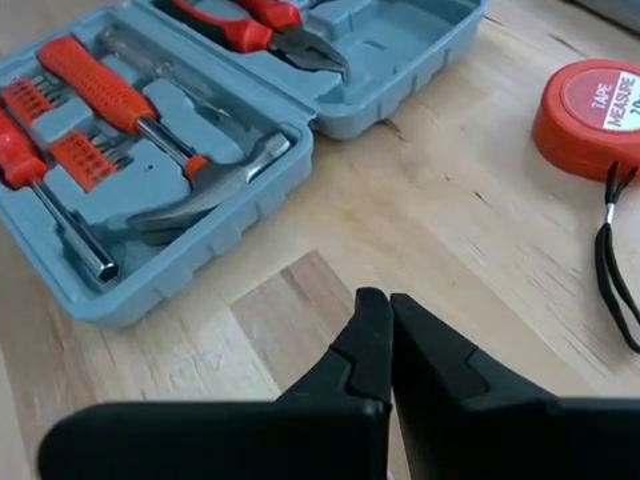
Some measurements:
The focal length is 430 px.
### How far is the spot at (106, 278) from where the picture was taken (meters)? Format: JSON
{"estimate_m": 0.18}

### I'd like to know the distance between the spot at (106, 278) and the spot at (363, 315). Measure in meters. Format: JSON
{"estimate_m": 0.13}

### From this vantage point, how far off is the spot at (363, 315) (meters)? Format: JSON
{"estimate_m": 0.09}

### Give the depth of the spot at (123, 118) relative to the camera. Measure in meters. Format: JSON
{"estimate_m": 0.22}

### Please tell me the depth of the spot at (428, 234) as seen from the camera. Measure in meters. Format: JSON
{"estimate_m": 0.18}

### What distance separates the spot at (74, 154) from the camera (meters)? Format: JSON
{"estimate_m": 0.21}

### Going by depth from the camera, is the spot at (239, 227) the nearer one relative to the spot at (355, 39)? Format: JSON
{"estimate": true}

